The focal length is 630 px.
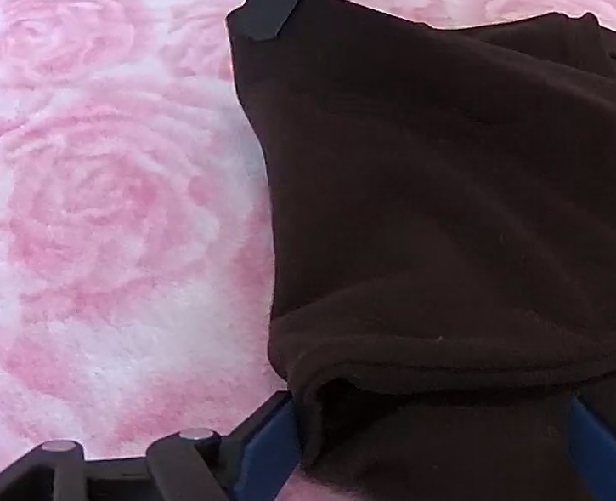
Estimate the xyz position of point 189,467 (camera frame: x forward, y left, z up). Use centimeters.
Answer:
(9.3, 1.9, -3.2)

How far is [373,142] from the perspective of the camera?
212mm

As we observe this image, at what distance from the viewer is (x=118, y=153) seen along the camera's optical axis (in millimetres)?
247

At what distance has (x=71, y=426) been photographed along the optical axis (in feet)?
0.527

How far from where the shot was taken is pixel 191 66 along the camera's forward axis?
0.296 metres

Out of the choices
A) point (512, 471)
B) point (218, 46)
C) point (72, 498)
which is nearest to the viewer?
point (72, 498)

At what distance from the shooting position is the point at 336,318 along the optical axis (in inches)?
6.61

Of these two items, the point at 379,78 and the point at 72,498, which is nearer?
the point at 72,498

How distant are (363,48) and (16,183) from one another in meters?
0.142

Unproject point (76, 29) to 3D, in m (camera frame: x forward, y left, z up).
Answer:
(0.324, 0.132, 0.119)

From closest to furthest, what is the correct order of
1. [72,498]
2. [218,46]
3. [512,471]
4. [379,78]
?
[72,498], [512,471], [379,78], [218,46]

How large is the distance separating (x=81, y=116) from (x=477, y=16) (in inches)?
9.47

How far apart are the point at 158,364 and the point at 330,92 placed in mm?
110

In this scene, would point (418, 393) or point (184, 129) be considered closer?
point (418, 393)

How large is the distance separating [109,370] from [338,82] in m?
0.124

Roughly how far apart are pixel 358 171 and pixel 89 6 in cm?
23.5

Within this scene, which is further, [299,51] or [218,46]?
[218,46]

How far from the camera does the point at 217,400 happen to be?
0.556 ft

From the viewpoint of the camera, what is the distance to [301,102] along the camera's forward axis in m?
0.222

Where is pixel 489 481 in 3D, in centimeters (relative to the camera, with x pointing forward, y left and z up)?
(14.6, -4.3, -5.7)

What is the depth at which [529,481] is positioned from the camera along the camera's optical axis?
5.72 inches

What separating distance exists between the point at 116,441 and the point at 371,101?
139 mm

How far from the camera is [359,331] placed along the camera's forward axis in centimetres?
16.5
